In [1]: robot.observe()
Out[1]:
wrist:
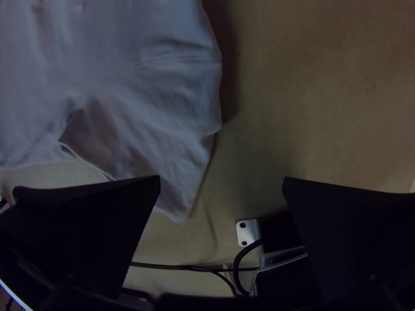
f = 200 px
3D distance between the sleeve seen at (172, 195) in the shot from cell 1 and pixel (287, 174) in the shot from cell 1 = 5 in
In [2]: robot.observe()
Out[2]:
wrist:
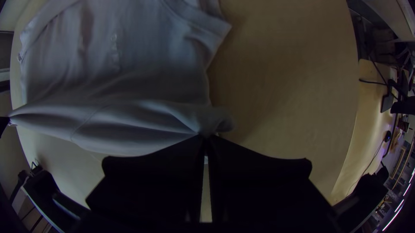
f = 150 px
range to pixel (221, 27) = 6 in
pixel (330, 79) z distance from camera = 7 in
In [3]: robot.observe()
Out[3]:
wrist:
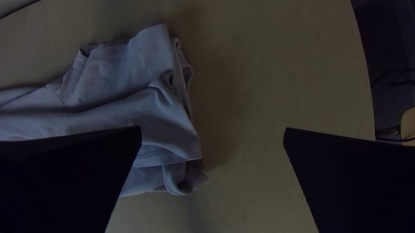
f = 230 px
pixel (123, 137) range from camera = 4 in
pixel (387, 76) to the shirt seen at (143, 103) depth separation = 11 in
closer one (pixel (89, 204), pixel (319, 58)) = pixel (89, 204)
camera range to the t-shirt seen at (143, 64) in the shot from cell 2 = 6 in
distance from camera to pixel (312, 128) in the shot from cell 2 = 8 in
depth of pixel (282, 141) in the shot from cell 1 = 7 in
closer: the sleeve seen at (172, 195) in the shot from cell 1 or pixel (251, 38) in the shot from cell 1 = pixel (251, 38) in the shot from cell 1
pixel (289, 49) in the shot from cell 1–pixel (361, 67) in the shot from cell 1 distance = 3 in
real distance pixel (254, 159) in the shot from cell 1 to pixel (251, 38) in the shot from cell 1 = 4 in
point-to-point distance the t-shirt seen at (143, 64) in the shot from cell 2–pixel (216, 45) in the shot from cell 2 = 3 in
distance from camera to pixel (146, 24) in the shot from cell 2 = 6 in
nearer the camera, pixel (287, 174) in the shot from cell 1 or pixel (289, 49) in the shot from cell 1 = pixel (289, 49) in the shot from cell 1
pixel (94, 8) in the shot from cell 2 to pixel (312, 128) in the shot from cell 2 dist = 16 in
